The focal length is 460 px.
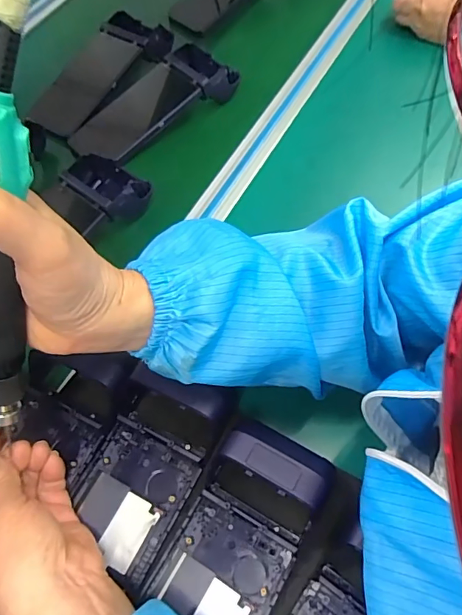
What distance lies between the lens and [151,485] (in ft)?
1.121

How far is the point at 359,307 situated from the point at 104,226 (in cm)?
29.5

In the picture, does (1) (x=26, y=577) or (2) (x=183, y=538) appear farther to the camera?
(2) (x=183, y=538)

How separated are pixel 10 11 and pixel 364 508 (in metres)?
0.278

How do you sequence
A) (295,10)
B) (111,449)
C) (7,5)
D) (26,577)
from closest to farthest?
(7,5) < (26,577) < (111,449) < (295,10)

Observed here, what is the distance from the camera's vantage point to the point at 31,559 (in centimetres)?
24.8

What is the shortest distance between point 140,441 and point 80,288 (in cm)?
17.5

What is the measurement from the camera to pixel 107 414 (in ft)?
1.226

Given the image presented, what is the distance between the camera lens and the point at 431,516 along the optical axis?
8.06 inches

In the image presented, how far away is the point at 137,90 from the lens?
582mm

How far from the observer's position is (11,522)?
0.262 meters

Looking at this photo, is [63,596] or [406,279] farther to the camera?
[406,279]

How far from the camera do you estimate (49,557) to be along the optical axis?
0.829ft

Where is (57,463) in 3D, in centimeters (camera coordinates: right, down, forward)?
(-12.6, 11.5, 32.4)

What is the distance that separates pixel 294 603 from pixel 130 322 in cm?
21.8

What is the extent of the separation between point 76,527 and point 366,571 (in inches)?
7.61

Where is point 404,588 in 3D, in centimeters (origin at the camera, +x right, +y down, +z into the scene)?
(8.2, 13.3, 20.9)

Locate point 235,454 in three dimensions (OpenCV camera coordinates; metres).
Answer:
(0.003, 0.102, 0.309)

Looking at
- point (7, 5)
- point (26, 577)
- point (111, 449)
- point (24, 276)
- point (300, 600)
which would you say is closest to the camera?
point (7, 5)

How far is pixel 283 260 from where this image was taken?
0.318 m

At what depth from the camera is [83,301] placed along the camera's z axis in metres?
0.240

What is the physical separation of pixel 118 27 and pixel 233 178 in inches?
11.20

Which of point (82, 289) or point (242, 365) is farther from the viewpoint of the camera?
point (242, 365)
